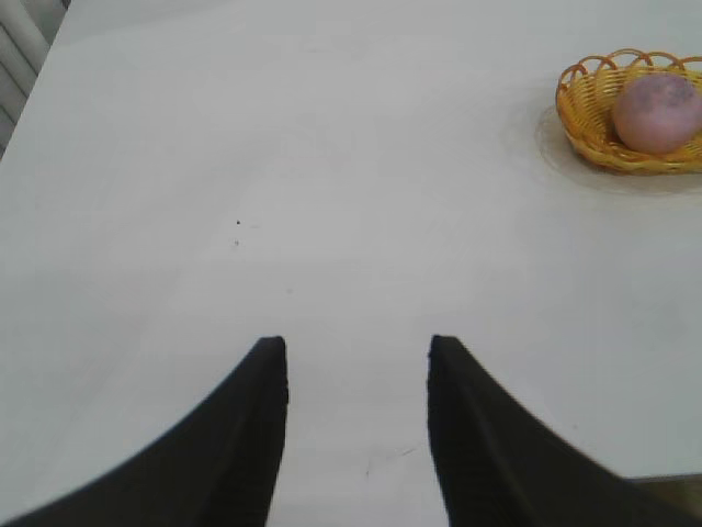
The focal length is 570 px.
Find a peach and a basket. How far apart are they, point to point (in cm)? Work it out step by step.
Peach: at (657, 113), depth ~ 41.3 cm
Basket: at (581, 120), depth ~ 45.1 cm
Difference in the image plane ~ 4.0 cm
Depth difference = 45.1 - 41.3 = 3.8 cm
Distance = sqrt(difference in the image plane**2 + depth difference**2) = sqrt(4.0**2 + 3.8**2) = 5.5 cm
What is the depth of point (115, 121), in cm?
47.6
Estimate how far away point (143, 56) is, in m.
0.53
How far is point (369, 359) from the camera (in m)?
0.35
